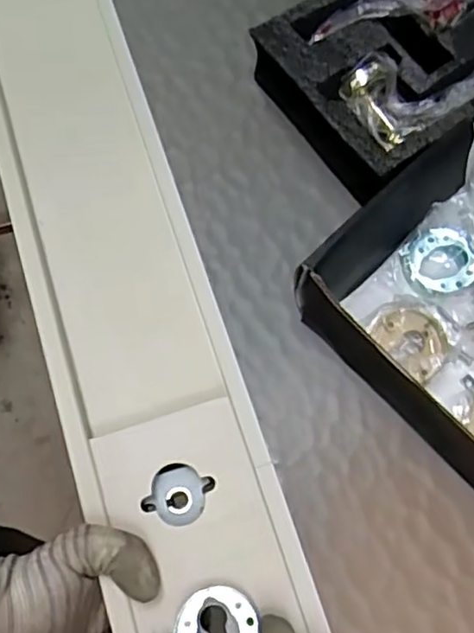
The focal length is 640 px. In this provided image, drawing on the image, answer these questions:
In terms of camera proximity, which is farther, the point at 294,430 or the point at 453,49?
the point at 453,49

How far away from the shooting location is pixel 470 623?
378 mm

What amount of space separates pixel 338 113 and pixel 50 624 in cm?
36.2

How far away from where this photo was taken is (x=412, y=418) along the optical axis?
16.32 inches

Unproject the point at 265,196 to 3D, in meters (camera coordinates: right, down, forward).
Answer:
(0.022, -0.090, 0.484)

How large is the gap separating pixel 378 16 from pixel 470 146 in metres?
0.13

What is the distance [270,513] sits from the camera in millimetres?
385

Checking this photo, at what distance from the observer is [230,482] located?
39.1cm

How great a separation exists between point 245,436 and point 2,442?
1.10m

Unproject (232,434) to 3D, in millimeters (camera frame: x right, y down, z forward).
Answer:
(-2, 75, 403)

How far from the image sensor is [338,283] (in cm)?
41.3

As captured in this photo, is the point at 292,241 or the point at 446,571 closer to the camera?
the point at 446,571

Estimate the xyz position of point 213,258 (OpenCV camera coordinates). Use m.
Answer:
(-0.017, -0.043, 0.474)

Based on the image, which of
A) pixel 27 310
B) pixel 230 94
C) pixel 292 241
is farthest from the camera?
pixel 27 310

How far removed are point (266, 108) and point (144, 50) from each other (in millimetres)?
121

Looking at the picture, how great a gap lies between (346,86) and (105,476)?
312 millimetres

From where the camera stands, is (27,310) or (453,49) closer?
(453,49)

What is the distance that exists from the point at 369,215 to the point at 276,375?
124 mm

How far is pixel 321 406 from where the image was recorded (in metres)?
0.43

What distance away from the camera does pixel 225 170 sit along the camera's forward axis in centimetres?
49.6

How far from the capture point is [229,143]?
19.76 inches

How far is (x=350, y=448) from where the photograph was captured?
1.364ft

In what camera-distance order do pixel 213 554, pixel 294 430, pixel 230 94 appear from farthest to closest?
pixel 230 94, pixel 294 430, pixel 213 554
